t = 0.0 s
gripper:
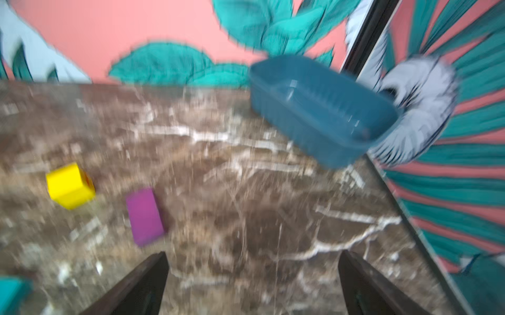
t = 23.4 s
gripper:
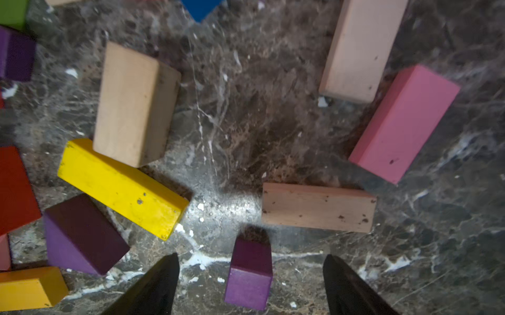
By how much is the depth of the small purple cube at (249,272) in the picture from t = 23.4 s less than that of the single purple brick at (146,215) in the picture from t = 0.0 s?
0.083 m

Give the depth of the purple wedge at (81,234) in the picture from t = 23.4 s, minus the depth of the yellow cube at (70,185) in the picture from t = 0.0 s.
-0.064 m

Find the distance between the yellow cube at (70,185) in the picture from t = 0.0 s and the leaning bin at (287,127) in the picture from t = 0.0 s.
Roughly 0.291 m

